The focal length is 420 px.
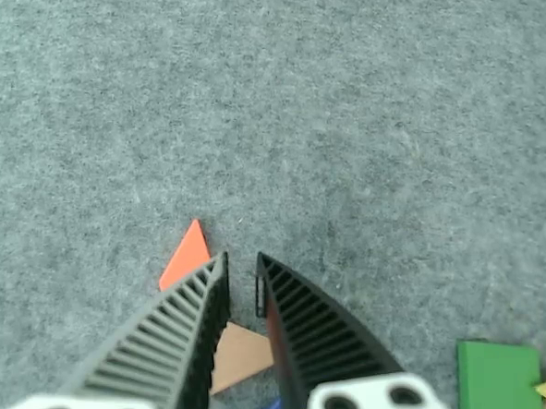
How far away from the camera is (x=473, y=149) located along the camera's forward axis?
0.245 metres

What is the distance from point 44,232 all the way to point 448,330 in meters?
0.196

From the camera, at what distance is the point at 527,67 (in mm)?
277

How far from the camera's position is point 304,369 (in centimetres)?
8.5

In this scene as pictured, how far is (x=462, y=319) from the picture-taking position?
20.3 centimetres

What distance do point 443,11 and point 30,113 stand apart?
0.266m

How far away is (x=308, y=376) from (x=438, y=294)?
5.65 inches

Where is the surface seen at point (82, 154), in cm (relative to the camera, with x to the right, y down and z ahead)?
(-9.6, -2.5, 21.3)

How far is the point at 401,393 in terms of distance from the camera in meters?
0.077

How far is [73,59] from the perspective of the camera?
0.773ft

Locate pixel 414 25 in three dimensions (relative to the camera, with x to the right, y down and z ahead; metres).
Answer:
(0.094, -0.119, 0.279)

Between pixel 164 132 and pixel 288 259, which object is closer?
pixel 288 259

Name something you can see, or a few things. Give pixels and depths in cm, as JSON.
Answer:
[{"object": "orange wooden triangle", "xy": [187, 258], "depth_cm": 18.7}, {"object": "grey carpet", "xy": [351, 127], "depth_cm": 24.0}, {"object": "pale tan wooden triangle", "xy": [240, 354], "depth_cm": 17.5}]

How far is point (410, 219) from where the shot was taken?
221 mm

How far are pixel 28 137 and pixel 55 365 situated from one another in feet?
0.373

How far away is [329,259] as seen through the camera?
20.6 centimetres

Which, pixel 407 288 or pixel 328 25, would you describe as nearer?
pixel 407 288

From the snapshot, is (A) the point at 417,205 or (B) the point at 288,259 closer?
(B) the point at 288,259
